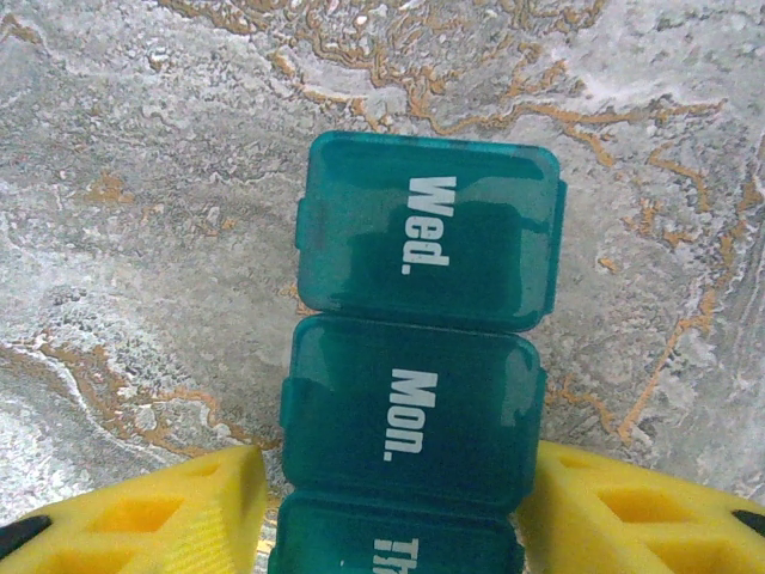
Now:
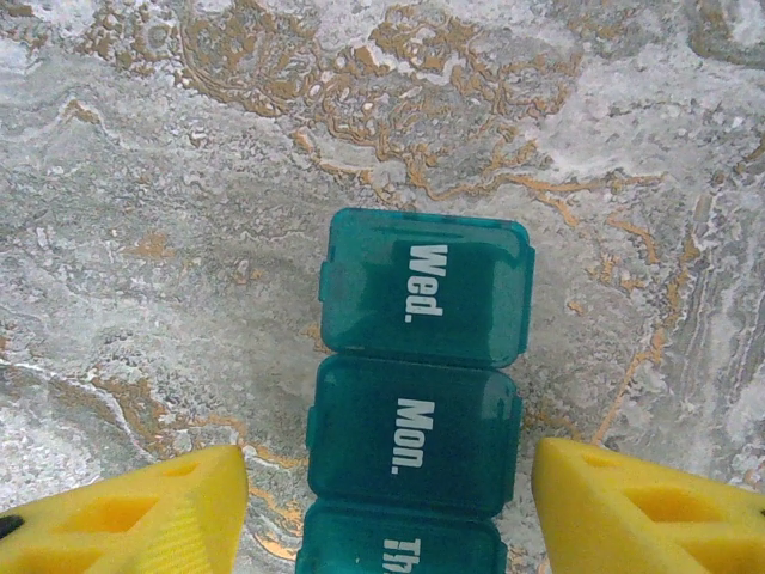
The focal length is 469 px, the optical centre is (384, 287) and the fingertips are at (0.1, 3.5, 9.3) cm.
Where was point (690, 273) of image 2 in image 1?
[749, 223]
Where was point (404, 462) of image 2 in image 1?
[399, 446]
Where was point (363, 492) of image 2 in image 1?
[350, 481]
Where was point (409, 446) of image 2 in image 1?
[406, 428]
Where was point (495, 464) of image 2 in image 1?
[511, 450]
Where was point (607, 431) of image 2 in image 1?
[643, 411]
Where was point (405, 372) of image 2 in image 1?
[402, 336]
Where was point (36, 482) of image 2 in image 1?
out of view
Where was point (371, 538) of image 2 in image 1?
[358, 537]
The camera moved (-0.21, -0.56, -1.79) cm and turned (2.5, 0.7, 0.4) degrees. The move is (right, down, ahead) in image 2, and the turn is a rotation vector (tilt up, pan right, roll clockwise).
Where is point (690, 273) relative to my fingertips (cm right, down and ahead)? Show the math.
In image 1: (749, 223)
Lens distortion: small
Corrected for the turn = (749, 223) rotated by (-2.5, -0.7, -0.4) degrees = (738, 242)
Disparity in x = 738 - 690 = 48 px
Pixels from centre = 738 - 384 = 354 px
Depth = (focal length * move right - pixels from centre * move ahead) / disparity = (469 * (-0.21) - 354 * (-1.79)) / 48 = (-98.49 - (-633.66)) / 48 = 535.17 / 48 = 11.1 cm
Right of the camera = (x - centre x) * depth / focal length = (690 - 384) * 11.1 / 469 = 7.2 cm
Down from the camera = (y - centre y) * depth / focal length = (273 - 287) * 11.1 / 469 = -0.3 cm
From the fingertips = (right, down, depth) - fingertips = (7.2, -0.3, 11.1) - (0.1, 3.5, 9.3) = (7.1, -3.8, 1.8) cm
Is that point where the fingertips would close? no
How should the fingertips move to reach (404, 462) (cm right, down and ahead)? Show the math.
In image 1: (399, 446)
Lens distortion: small
Corrected for the turn = (399, 446) rotated by (-2.5, -0.7, -0.4) degrees = (395, 469)
Disparity in x = 395 - 404 = -9 px, too small to triangulate
Depth by eye ≈ 9.2 cm
Right of the camera = (x - centre x) * depth / focal length = (404 - 384) * 9.2 / 469 = 0.4 cm
Down from the camera = (y - centre y) * depth / focal length = (462 - 287) * 9.2 / 469 = 3.4 cm
From the fingertips = (right, down, depth) - fingertips = (0.4, 3.4, 9.2) - (0.1, 3.5, 9.3) = (0.3, -0.1, -0.1) cm
Is that point where the fingertips would close? yes
